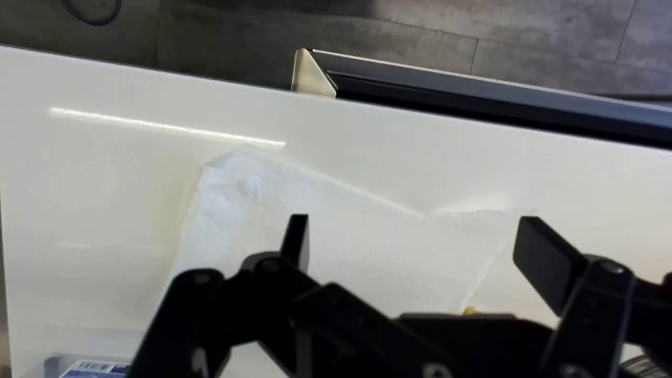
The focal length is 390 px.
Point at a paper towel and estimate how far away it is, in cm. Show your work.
Location: (409, 259)
Endpoints: (189, 209), (489, 263)
Apparent size = sqrt((489 - 189)^2 + (263 - 209)^2) = 305 px
Actual size ≈ 29.3 cm
Distance = focal length * actual size / apparent size = 390 * 29.3 / 305 = 37.5 cm
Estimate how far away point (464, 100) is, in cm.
41.9
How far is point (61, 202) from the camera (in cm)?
34.2
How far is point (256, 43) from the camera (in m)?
1.304
